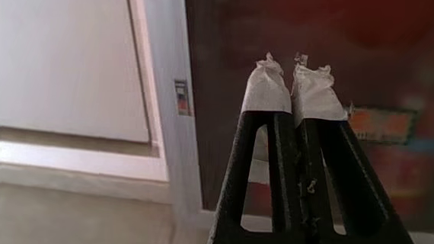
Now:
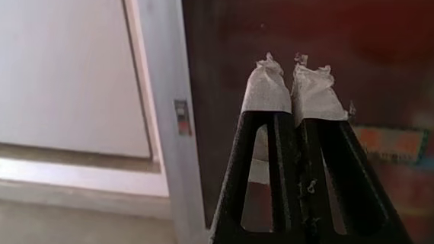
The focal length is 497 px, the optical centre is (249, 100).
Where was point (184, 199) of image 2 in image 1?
[182, 182]
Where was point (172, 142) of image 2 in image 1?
[172, 125]
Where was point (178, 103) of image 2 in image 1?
[178, 83]
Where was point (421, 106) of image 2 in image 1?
[410, 88]
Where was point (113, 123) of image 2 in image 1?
[113, 108]
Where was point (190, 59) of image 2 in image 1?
[191, 41]
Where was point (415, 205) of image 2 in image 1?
[404, 185]
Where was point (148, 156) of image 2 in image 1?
[147, 141]
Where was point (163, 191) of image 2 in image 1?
[162, 175]
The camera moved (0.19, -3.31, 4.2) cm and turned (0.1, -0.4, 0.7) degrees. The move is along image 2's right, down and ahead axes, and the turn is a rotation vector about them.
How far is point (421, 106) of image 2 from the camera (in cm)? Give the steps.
Same point in image 1: (410, 88)
Lens distortion: small
With the camera's turn undone = (410, 88) rotated by (-0.1, 0.4, -0.7) degrees = (414, 87)
Disparity in y = 87 − 106 = -19 px
Pixels from centre = 87 − 100 = -13 px
Depth = (focal length × move down − pixels from centre × move ahead) ÷ disparity = (497 × (-3.31) − (-13) × 4.2) ÷ (-19) = (-1645.07 − (-54.6)) ÷ (-19) = -1590.47 ÷ (-19) = 83.7 cm
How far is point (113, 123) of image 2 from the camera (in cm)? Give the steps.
Same point in image 1: (113, 108)
Lens distortion: small
With the camera's turn undone = (113, 108) rotated by (-0.1, 0.4, -0.7) degrees = (117, 110)
Disparity in y = 110 − 123 = -13 px
Pixels from centre = 110 − 100 = 10 px
Depth = (focal length × move down − pixels from centre × move ahead) ÷ disparity = (497 × (-3.31) − 10 × 4.2) ÷ (-13) = (-1645.07 − 42) ÷ (-13) = -1687.07 ÷ (-13) = 129.8 cm
